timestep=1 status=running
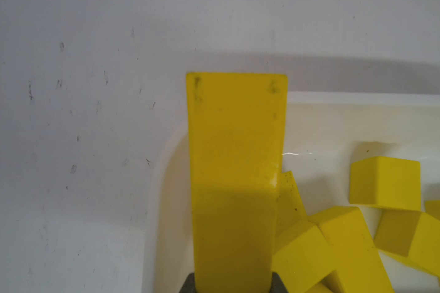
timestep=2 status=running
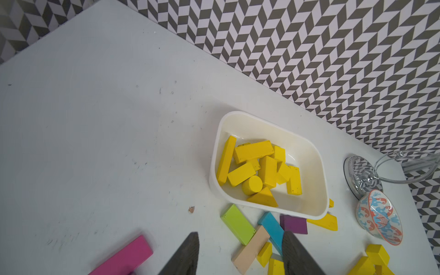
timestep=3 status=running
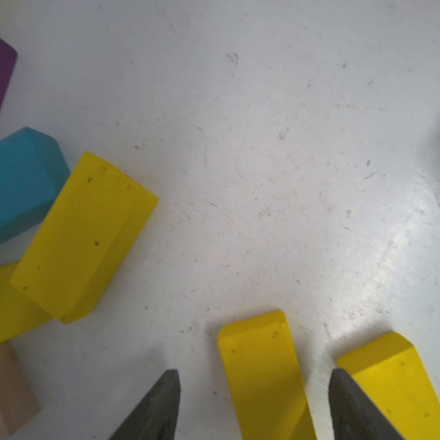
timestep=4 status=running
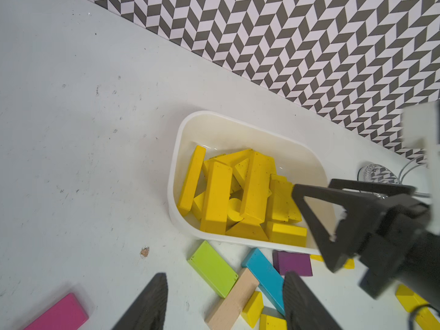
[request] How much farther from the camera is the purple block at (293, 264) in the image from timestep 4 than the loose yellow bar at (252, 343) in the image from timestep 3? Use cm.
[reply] 20.6
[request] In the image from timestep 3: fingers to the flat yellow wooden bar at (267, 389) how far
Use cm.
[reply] 1.2
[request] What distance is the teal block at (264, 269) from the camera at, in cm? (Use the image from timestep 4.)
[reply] 28.1
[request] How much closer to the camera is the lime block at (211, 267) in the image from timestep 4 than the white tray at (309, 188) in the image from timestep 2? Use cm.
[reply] 10.2
